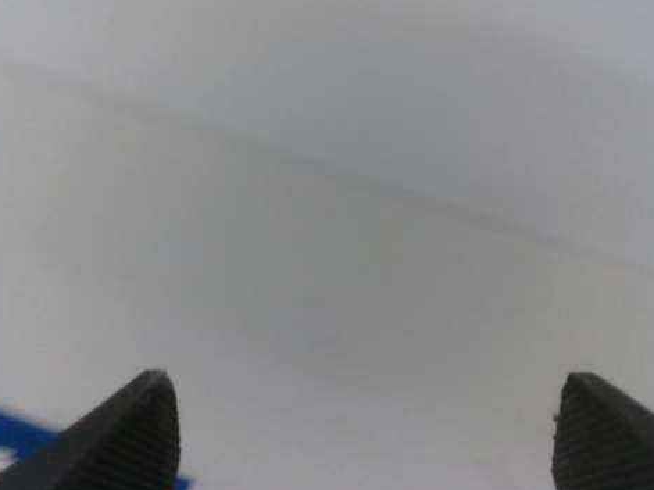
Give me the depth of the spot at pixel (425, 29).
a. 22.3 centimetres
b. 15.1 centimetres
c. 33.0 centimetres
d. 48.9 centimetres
d. 48.9 centimetres
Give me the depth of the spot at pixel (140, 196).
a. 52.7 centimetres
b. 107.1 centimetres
a. 52.7 centimetres
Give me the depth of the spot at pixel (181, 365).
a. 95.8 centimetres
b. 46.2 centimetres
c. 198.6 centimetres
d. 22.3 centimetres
b. 46.2 centimetres
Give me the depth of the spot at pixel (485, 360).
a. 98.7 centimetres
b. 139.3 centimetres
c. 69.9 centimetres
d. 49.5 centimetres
d. 49.5 centimetres
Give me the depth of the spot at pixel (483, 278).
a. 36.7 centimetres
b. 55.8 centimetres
b. 55.8 centimetres
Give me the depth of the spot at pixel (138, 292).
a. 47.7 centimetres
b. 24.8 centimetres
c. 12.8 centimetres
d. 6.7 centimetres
a. 47.7 centimetres
